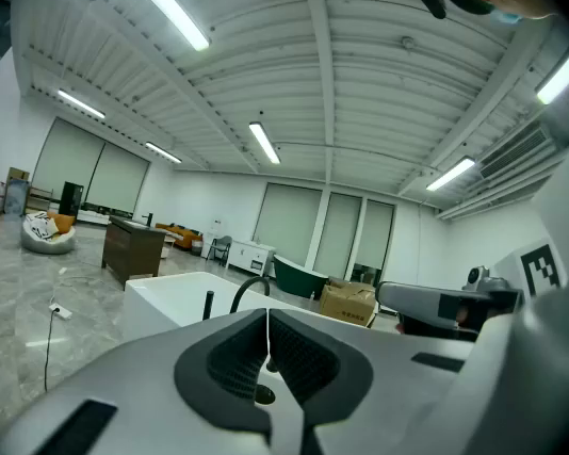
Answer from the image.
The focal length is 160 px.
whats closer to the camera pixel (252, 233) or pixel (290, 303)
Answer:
Pixel (290, 303)
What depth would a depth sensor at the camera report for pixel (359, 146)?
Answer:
2.58 metres
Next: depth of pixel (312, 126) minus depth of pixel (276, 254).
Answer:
-1.80 metres
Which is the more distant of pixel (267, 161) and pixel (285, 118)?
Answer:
Pixel (267, 161)
